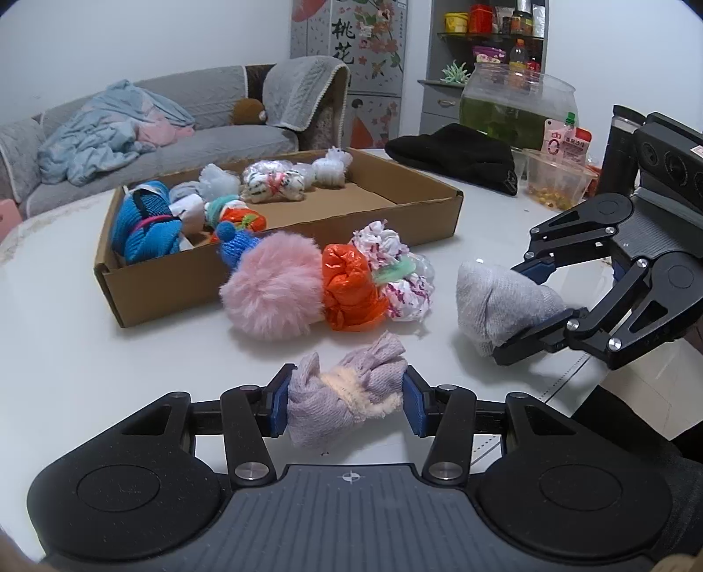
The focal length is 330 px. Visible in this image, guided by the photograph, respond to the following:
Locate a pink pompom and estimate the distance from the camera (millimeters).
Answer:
(272, 286), 173 millimeters

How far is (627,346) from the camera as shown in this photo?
0.370ft

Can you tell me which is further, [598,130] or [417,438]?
[598,130]

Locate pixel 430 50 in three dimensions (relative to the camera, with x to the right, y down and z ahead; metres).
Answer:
(0.414, -1.299, 1.333)

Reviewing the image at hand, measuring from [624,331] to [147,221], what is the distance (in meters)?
0.295

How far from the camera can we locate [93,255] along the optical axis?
272 millimetres

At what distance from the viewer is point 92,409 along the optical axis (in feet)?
0.446

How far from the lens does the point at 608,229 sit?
0.544 feet

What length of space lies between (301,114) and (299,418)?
1326 mm

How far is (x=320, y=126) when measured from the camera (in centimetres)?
128.6

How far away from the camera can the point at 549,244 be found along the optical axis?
0.195 meters

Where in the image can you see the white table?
(66, 351)

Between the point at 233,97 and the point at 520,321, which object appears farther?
the point at 233,97

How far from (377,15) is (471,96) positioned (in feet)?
3.900

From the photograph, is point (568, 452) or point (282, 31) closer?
point (568, 452)

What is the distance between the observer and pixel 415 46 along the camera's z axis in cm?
139.7

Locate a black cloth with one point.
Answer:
[456,154]

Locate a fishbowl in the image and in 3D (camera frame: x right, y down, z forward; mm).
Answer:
[519, 105], at (353, -405, 541)

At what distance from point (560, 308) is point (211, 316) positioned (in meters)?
0.222

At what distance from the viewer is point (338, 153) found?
16.81 inches

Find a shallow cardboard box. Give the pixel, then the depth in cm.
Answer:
(176, 281), 19.5 cm

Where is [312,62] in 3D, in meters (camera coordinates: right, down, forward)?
(-0.163, -0.976, 1.106)

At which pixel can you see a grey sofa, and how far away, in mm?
(198,137), 1250 mm
